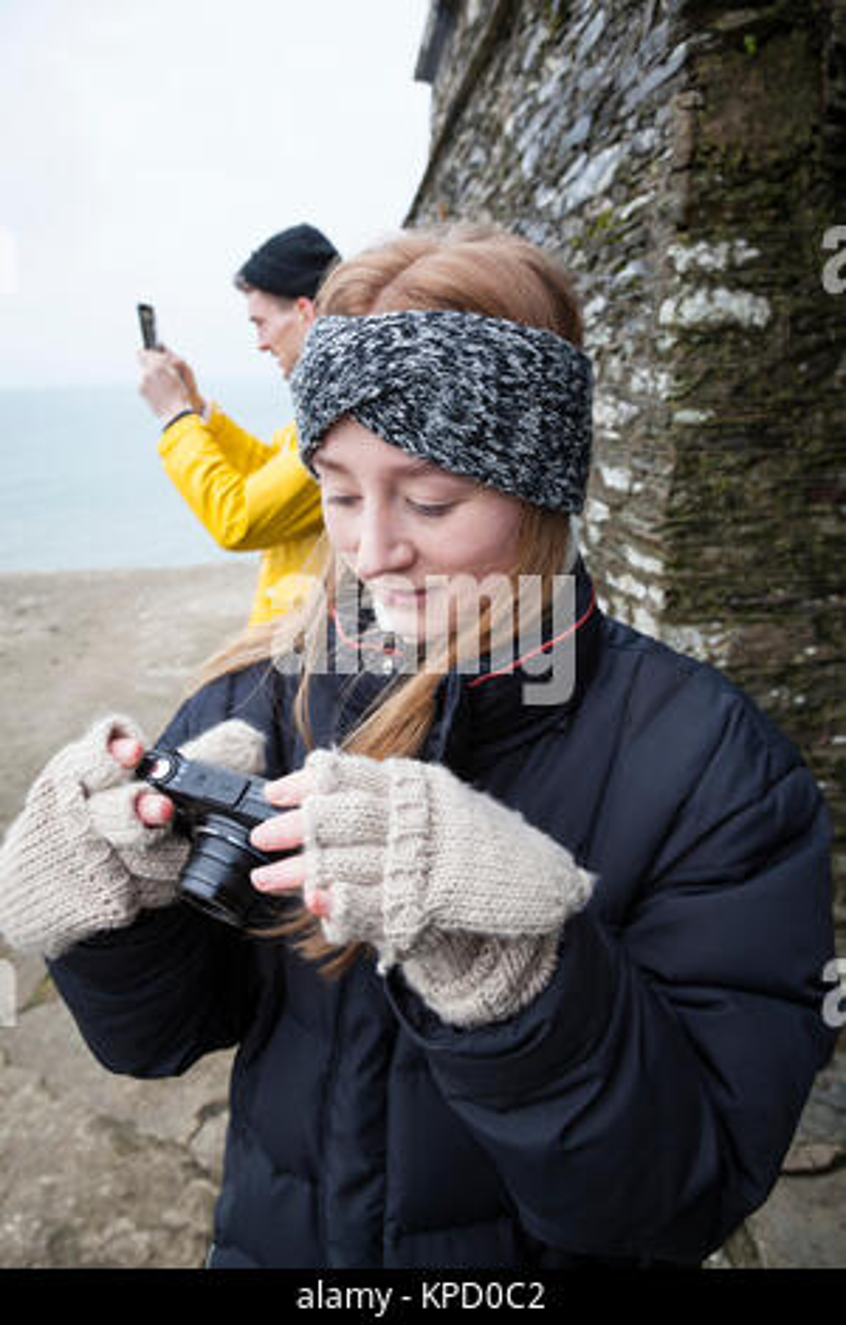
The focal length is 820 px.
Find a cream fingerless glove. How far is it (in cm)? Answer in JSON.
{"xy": [438, 880], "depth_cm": 38.1}
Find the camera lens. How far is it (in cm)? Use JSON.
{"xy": [224, 875], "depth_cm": 45.9}
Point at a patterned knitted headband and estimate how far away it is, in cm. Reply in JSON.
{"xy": [455, 398], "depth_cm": 51.3}
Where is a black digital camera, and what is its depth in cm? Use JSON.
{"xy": [218, 835], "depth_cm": 46.8}
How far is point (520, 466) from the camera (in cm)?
52.4
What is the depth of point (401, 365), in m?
0.510
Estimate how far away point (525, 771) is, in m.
0.555
